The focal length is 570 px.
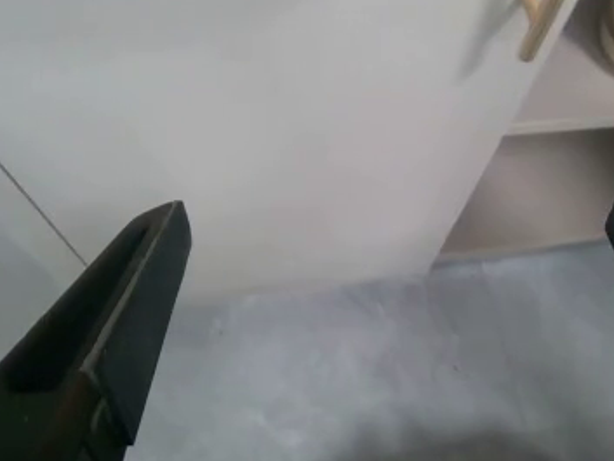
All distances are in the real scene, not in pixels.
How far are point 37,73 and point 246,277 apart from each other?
0.370 meters

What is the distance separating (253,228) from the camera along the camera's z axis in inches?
21.84

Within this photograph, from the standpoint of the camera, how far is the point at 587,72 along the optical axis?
537 mm

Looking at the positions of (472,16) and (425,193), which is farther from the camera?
(425,193)

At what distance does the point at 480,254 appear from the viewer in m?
0.753

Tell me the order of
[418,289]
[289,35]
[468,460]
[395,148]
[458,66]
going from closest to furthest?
[289,35], [458,66], [395,148], [468,460], [418,289]

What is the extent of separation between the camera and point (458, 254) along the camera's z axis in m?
0.741

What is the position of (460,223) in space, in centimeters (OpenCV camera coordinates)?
(20.8, -1.0, 75.9)

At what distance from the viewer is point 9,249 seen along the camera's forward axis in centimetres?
49.0

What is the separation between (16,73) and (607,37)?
51.7 cm

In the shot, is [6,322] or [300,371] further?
[300,371]

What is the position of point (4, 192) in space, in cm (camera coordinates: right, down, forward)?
(-21.4, -2.7, 42.7)

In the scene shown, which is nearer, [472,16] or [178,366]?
[472,16]

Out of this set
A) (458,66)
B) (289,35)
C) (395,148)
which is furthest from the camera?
(395,148)

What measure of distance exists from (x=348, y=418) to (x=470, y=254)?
0.276 meters

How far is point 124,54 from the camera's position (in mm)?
330

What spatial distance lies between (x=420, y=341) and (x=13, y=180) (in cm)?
58.2

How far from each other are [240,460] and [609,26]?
65.6 cm

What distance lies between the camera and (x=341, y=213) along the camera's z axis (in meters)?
0.560

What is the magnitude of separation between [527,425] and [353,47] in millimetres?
640

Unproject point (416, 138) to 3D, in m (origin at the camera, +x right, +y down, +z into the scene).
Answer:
(0.090, -0.076, 0.462)

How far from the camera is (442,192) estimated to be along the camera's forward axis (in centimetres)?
55.9

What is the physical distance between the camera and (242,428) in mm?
751
